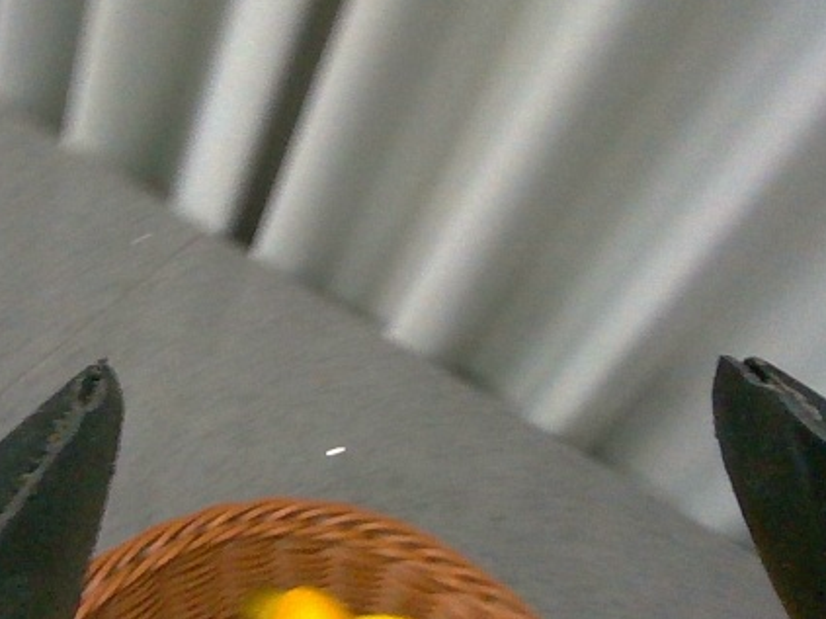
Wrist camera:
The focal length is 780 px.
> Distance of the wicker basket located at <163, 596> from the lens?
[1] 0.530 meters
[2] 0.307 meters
2
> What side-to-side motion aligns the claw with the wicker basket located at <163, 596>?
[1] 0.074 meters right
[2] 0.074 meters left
2
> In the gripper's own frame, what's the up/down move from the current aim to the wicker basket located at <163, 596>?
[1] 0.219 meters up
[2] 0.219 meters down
2
